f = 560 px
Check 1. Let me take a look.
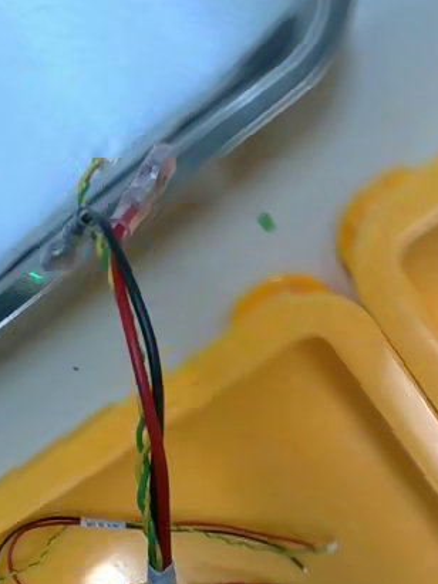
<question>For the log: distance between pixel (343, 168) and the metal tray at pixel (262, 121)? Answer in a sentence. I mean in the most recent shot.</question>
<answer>I get 5.0 cm.</answer>
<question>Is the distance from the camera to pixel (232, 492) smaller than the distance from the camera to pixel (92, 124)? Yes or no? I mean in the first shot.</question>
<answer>no</answer>
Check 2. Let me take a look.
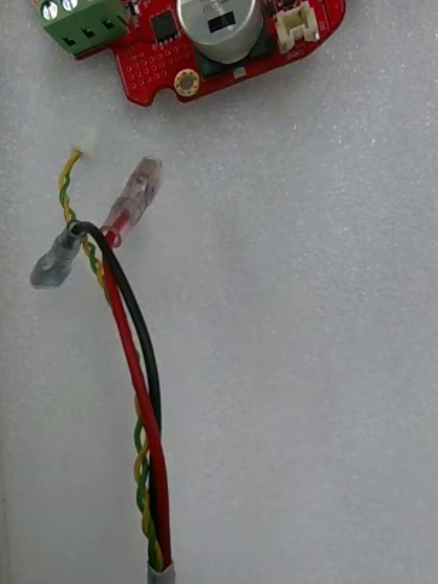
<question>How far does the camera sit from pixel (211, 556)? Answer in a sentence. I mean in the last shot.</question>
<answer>Its depth is about 14.9 cm.</answer>
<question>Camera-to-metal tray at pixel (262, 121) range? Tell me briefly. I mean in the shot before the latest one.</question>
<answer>20.3 cm from the camera.</answer>
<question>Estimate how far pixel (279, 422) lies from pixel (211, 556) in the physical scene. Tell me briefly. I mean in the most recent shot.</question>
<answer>About 4.2 cm apart.</answer>
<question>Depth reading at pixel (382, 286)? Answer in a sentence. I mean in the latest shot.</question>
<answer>It's roughly 14.3 cm from the lens.</answer>
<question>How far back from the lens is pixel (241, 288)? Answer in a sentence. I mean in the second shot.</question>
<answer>It's 14.4 cm away.</answer>
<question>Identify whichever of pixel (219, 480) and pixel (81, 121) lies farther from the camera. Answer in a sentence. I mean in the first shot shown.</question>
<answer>It would be pixel (219, 480).</answer>
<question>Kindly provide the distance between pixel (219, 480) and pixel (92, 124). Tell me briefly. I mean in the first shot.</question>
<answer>About 17.3 cm, straight-line.</answer>
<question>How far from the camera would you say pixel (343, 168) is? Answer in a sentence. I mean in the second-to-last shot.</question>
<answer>It's roughly 23.8 cm from the lens.</answer>
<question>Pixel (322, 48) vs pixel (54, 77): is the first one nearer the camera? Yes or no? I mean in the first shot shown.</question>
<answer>yes</answer>
